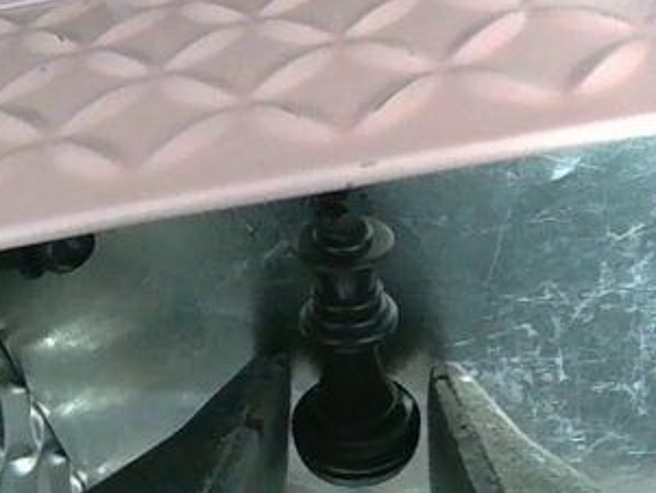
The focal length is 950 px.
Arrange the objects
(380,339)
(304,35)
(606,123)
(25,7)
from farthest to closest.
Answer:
(380,339), (25,7), (304,35), (606,123)

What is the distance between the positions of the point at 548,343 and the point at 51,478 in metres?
0.082

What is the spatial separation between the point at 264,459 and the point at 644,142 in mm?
65

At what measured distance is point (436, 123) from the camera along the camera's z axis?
0.242ft

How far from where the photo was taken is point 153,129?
0.081m

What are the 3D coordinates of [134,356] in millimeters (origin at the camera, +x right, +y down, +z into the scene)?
(-30, 17, 146)

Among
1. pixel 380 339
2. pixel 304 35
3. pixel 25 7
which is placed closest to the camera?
pixel 304 35

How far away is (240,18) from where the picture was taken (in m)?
0.096

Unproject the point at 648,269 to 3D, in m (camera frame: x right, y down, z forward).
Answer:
(0.048, 0.003, 0.139)

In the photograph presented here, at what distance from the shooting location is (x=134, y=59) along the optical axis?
0.093 meters

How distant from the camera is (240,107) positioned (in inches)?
3.21

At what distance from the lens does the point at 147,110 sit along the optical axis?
3.32 inches

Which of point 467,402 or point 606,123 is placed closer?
point 606,123

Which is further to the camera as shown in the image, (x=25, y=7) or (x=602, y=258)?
(x=602, y=258)

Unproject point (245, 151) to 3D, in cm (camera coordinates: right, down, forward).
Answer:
(-0.7, -0.8, 7.6)

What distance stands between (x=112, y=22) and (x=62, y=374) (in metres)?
0.066

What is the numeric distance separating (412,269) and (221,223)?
0.029 meters

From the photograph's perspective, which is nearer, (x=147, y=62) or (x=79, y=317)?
(x=147, y=62)

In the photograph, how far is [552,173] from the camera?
128mm

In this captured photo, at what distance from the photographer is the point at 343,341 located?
13.1 centimetres

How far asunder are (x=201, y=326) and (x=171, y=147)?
2.67 inches

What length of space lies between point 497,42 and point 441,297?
6.5 cm

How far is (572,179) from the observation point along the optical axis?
128mm
